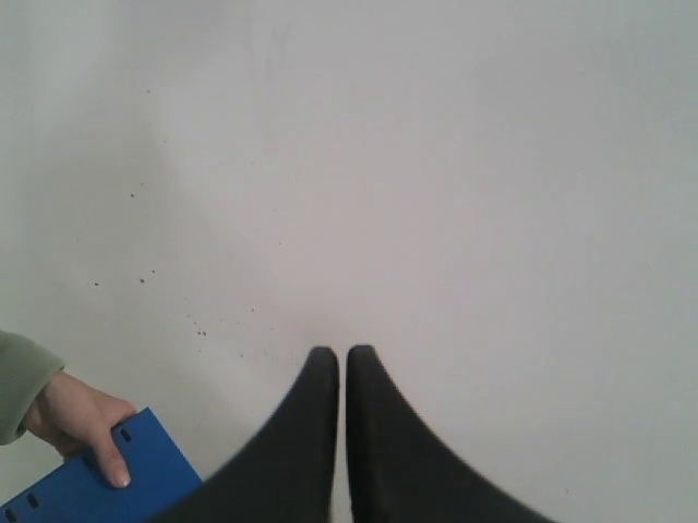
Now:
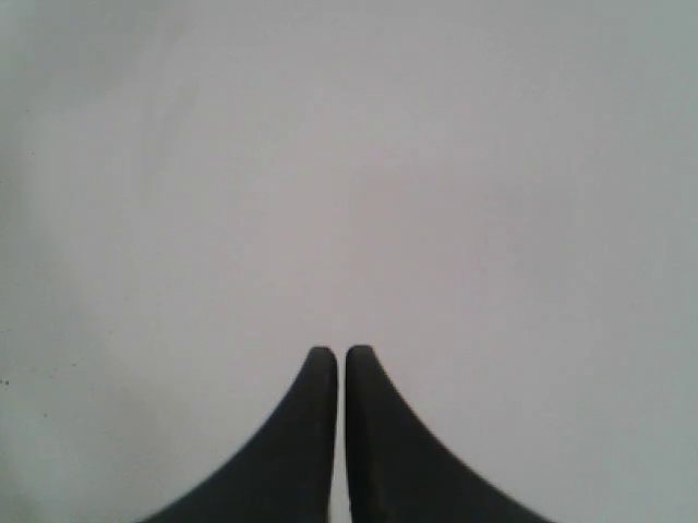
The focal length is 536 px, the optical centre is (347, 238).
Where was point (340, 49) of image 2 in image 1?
out of view
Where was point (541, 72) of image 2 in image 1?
out of view
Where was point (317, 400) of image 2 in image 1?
on the gripper
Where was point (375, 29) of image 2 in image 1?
out of view
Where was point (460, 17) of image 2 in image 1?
out of view
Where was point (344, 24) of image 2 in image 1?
out of view
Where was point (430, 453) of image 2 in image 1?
on the gripper
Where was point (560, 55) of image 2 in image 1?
out of view
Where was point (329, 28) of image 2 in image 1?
out of view
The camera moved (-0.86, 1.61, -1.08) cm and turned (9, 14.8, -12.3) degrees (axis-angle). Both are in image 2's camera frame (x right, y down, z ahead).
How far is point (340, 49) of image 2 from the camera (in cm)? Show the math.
Match in image 1: out of view, so can't triangulate
Estimated depth ≈ 40.0 cm
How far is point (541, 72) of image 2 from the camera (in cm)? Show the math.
Match in image 1: out of view, so can't triangulate
Estimated depth ≈ 38.7 cm
